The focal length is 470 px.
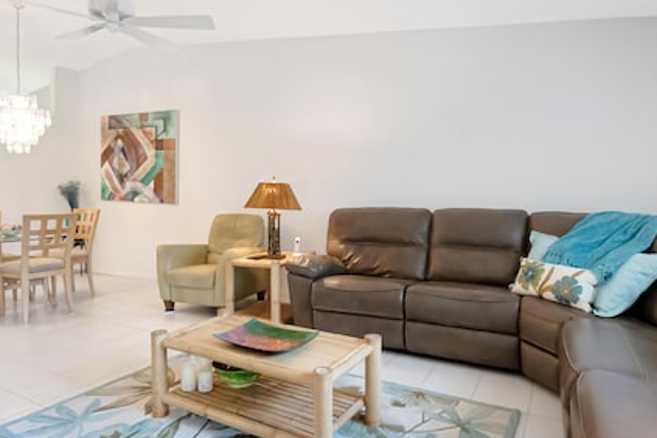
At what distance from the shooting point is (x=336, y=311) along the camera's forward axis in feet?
11.0

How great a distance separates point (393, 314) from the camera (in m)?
3.18

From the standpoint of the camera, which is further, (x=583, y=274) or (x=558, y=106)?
(x=558, y=106)

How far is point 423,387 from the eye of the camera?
9.04ft

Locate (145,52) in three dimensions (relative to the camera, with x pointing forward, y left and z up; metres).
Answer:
(5.29, 2.14, 1.95)

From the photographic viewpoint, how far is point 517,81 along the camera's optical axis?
3.66 m

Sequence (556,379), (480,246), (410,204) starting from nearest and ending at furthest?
1. (556,379)
2. (480,246)
3. (410,204)

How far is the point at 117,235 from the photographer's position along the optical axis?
224 inches

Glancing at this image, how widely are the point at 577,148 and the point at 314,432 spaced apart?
288 centimetres

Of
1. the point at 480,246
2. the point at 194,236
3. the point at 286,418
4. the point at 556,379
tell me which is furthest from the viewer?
the point at 194,236

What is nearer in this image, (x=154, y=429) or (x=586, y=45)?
(x=154, y=429)

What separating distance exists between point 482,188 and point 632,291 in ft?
4.85

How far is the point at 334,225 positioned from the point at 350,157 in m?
0.70

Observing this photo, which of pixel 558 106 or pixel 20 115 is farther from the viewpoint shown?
pixel 20 115

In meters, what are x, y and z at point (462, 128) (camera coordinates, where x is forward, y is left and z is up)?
(3.83, -1.10, 0.76)

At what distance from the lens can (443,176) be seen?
3.91 metres

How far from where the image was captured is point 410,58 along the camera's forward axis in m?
3.95

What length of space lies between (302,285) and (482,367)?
4.36ft

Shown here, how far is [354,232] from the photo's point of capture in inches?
150

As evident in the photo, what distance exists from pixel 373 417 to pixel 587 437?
109 cm

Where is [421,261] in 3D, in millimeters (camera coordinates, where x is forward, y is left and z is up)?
(3549, -700, -312)

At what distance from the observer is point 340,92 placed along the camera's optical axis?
13.9 ft

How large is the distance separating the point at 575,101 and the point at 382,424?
2750 millimetres
